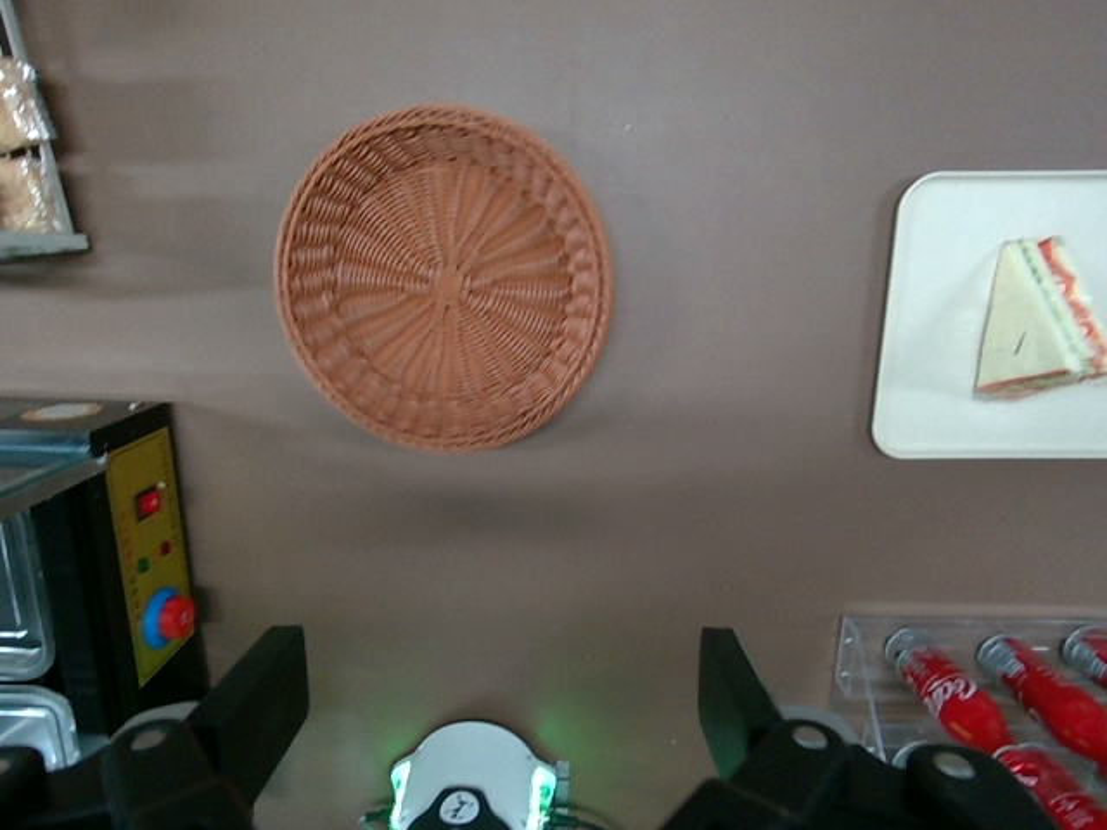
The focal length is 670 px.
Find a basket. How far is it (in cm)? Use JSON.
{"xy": [445, 279], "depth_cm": 61.7}
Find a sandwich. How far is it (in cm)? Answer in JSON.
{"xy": [1038, 319], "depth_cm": 56.7}
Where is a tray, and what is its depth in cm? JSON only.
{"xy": [943, 312], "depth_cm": 62.4}
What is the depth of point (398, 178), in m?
0.594
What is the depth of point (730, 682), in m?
0.121
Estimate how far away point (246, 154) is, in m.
0.604
